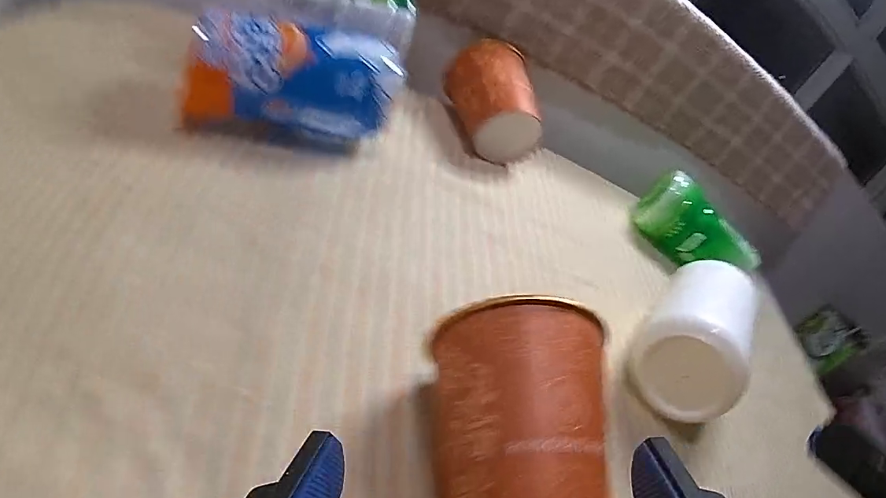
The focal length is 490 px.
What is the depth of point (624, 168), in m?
0.49
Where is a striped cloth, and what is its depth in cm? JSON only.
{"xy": [112, 314], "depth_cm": 14.5}
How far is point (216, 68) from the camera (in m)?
0.19
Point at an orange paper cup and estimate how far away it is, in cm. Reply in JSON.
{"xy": [518, 392], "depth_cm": 15.3}
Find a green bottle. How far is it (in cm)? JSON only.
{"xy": [676, 218], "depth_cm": 38.9}
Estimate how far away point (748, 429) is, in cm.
32.6
